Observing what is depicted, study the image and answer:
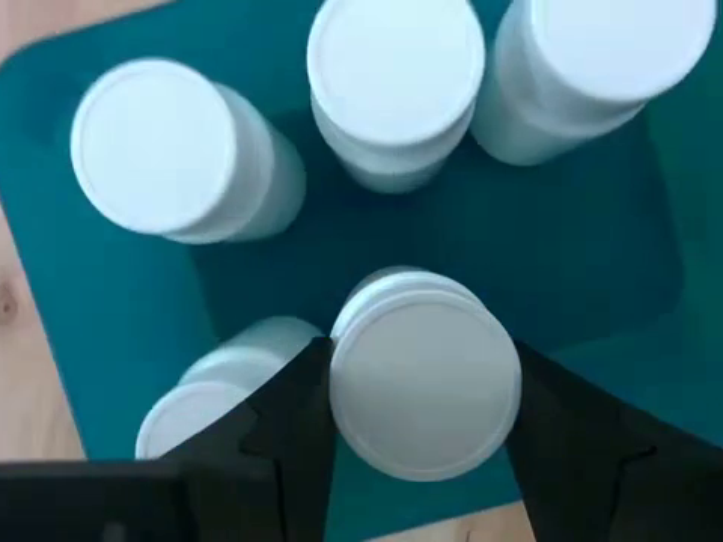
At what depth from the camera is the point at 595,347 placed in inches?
6.63

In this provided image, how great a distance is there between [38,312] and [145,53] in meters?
0.100

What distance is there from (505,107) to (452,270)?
6.2cm

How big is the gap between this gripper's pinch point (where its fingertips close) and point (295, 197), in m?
0.069

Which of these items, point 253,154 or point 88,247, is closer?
point 253,154

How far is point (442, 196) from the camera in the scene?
168 mm

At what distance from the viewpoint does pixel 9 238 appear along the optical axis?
178mm

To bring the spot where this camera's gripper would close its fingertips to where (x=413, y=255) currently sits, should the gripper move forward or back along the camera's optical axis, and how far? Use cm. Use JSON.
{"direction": "forward", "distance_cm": 6.1}

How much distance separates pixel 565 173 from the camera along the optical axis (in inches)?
6.49

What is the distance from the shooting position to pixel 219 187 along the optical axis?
10.1cm

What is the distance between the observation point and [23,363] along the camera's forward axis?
181 millimetres

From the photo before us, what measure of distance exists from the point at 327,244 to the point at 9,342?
0.123 meters

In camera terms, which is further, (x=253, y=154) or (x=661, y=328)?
(x=661, y=328)

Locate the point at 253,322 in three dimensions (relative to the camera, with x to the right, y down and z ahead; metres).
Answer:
(-0.038, 0.018, 0.174)

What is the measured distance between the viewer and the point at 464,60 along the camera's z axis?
9.5 cm

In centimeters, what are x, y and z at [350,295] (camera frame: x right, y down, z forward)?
(-0.4, 0.9, 17.0)

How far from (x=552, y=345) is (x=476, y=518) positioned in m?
0.069

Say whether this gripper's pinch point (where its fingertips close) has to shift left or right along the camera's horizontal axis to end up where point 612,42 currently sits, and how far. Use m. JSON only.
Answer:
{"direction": "right", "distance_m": 0.036}

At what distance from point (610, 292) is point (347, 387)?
11.9 centimetres

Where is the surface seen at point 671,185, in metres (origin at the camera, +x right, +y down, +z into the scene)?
(0.105, -0.029, 0.162)

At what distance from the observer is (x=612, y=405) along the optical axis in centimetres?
7.2

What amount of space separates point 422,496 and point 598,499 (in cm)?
12.1

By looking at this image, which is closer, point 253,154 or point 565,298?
point 253,154

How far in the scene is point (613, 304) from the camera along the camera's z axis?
16.7cm

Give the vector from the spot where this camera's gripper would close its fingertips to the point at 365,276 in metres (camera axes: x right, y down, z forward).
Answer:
(-0.011, -0.018, 0.062)
